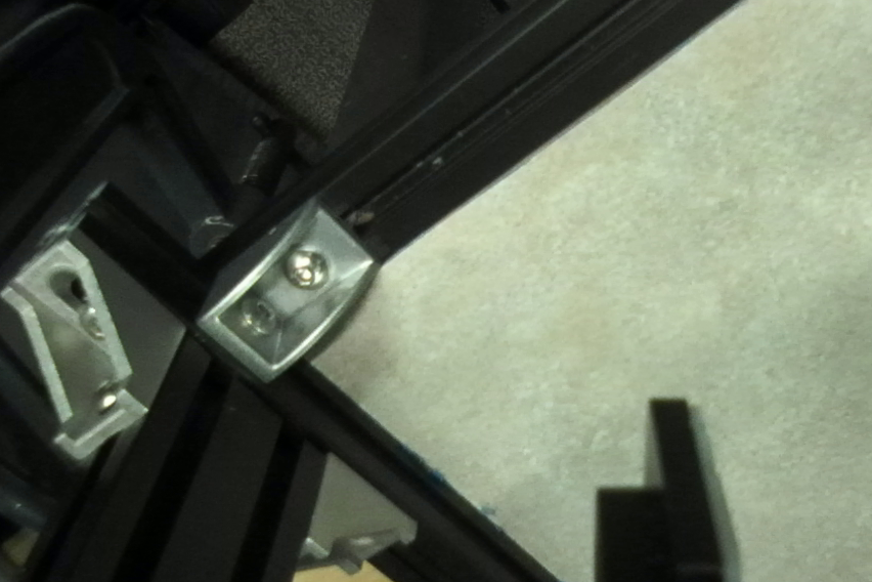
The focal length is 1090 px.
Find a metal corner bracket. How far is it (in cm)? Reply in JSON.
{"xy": [286, 290], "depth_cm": 22.6}
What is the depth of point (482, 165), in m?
0.22
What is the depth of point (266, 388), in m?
0.23
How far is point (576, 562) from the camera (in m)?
0.29
